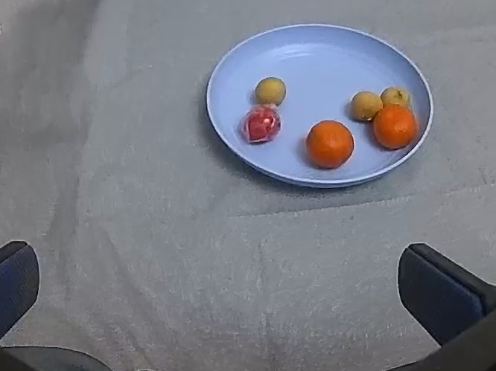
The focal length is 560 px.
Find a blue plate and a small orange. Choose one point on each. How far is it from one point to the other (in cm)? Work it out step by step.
Blue plate: pixel (322, 62), depth: about 54.2 cm
Small orange: pixel (331, 143), depth: about 44.0 cm
Gap across the image: about 7.5 cm
Depth gap = 54.2 - 44.0 = 10.2 cm
Distance = sqrt(gap across the image^2 + depth gap^2) = sqrt(7.5^2 + 10.2^2) = 12.7 cm
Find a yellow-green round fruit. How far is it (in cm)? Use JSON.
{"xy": [269, 92], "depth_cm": 50.4}
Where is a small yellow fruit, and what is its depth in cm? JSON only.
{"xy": [364, 105], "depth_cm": 48.3}
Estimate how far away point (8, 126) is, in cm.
38.8
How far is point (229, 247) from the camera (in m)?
0.415
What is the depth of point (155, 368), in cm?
34.6
